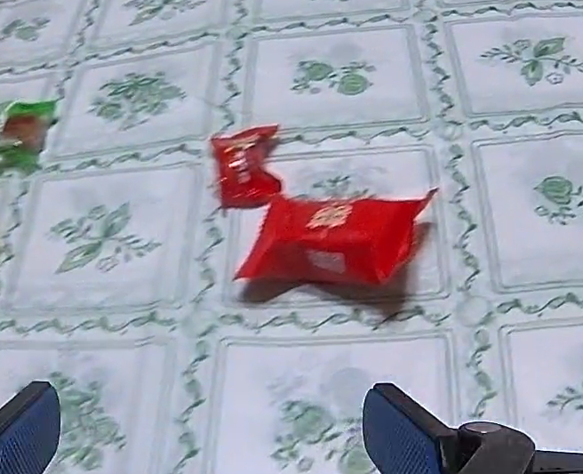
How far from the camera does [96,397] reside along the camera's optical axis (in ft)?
0.770

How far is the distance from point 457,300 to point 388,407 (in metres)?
0.118

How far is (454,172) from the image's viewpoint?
0.879 feet

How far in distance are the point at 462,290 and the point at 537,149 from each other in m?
0.077

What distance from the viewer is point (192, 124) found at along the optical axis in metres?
0.309

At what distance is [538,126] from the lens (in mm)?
274

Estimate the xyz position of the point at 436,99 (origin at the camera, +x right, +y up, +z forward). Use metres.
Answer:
(0.067, 0.062, 0.294)

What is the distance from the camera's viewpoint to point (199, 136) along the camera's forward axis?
0.304m

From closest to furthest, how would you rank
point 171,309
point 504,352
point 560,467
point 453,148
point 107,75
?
1. point 560,467
2. point 504,352
3. point 171,309
4. point 453,148
5. point 107,75

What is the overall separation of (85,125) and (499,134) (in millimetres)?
201

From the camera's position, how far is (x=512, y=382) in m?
0.213

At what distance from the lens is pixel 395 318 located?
9.24 inches

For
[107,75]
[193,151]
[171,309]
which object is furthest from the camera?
[107,75]

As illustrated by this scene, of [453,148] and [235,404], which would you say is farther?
[453,148]

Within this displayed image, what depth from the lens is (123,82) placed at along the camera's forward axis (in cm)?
34.2

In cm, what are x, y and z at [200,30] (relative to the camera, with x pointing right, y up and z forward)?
(-4.9, 11.4, 35.4)

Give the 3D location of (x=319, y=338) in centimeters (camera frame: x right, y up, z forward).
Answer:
(1.0, -3.6, 23.6)

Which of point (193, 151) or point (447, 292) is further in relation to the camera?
point (193, 151)

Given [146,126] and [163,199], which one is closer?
[163,199]

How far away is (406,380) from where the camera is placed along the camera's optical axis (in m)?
0.221

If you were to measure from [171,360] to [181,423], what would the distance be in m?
0.026

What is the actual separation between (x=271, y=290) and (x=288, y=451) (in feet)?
0.209
